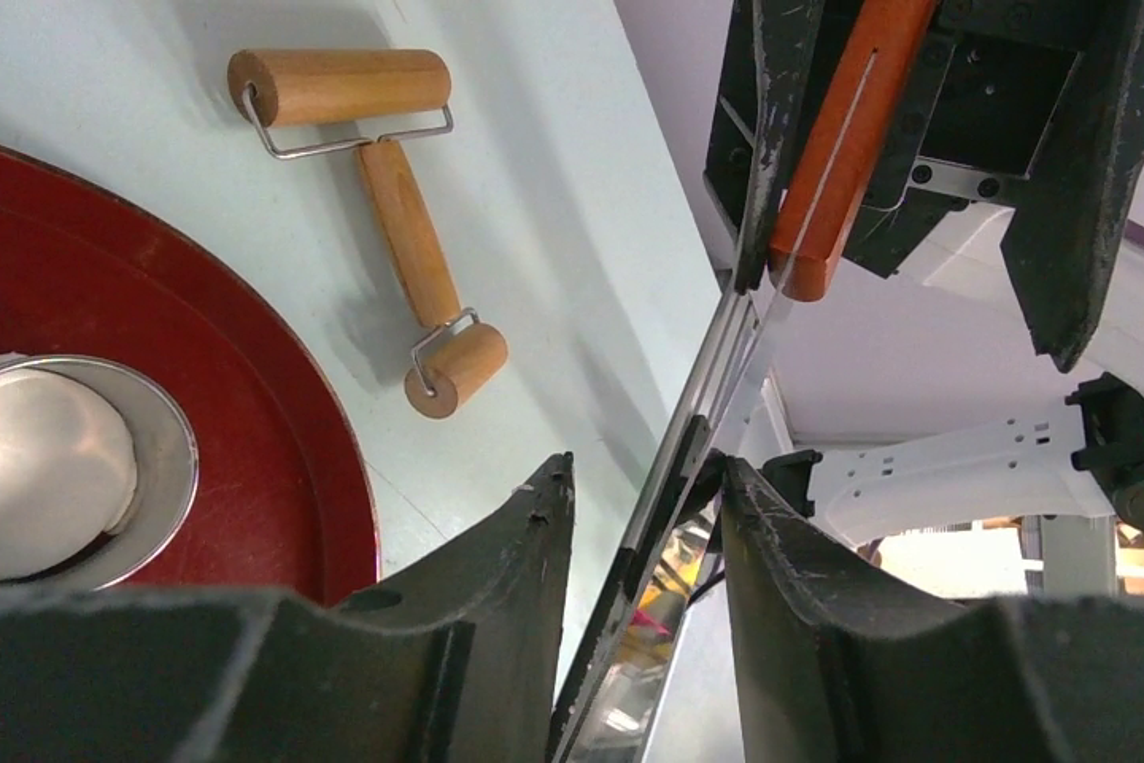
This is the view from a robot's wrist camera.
how wide the wooden roller @ (318, 86) is, in centimeters?
Roughly 3.0 cm
What is the direct line distance between the round red tray @ (104, 286) and the wooden roller @ (318, 86), in centimeters?
Roughly 11.4 cm
I'm curious how long the wooden roller @ (318, 86) is. (in centimeters)
Roughly 10.5 cm
